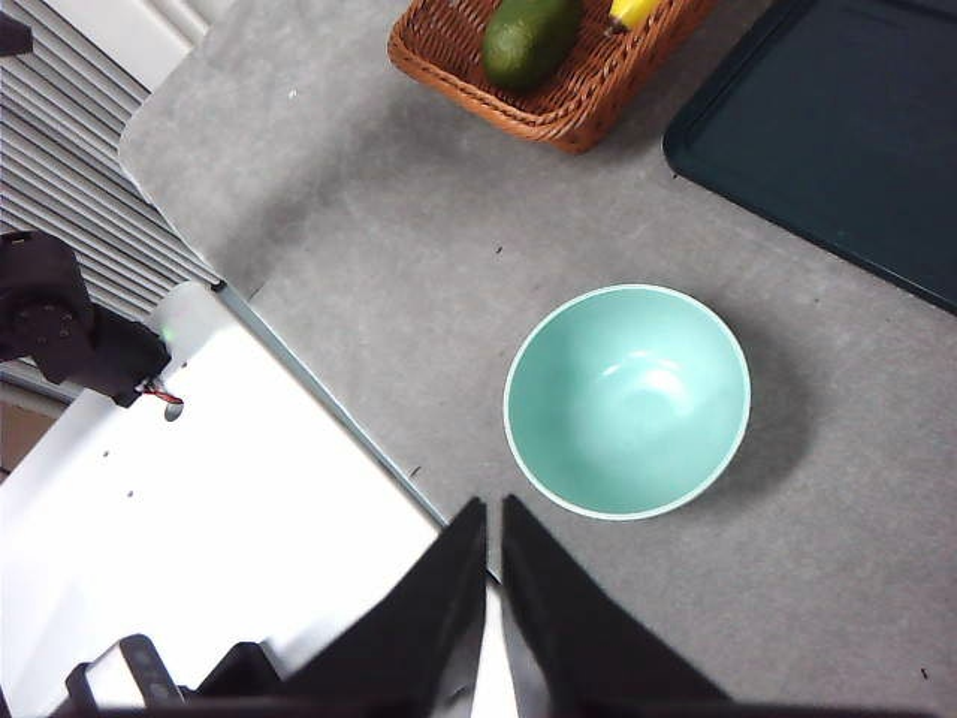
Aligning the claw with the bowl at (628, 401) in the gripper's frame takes 7.7 centimeters right and 8.8 centimeters down.
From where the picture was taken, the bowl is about 37.7 centimeters away.
